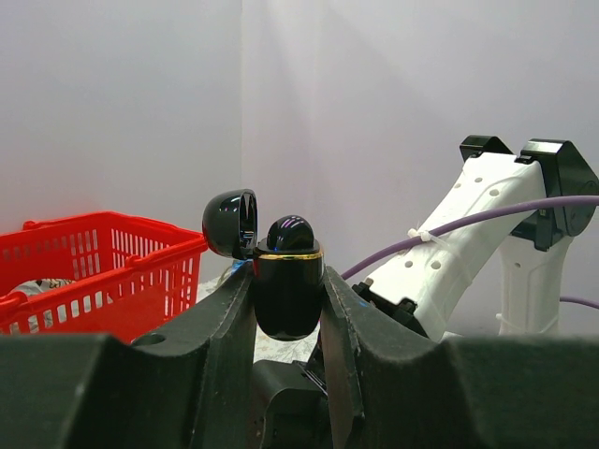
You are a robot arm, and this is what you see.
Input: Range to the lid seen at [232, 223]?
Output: 11 centimeters
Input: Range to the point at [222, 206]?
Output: 11 centimeters
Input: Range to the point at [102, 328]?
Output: 50 centimeters
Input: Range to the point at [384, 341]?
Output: 7 centimeters
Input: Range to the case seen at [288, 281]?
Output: 12 centimeters
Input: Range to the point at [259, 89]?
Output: 100 centimeters
